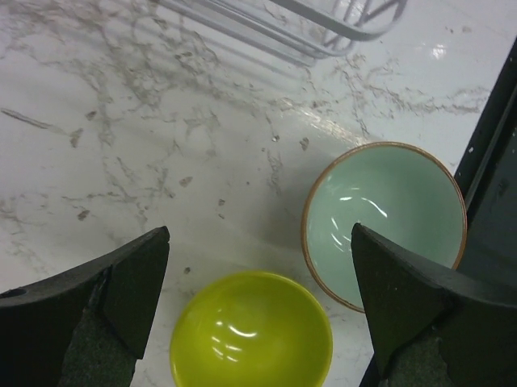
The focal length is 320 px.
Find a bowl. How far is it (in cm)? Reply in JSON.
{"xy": [254, 330], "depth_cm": 25.4}
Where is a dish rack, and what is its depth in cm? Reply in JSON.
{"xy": [302, 32], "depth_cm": 26.4}
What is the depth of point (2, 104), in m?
0.24
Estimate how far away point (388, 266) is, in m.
0.10
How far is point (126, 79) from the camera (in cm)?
25.0
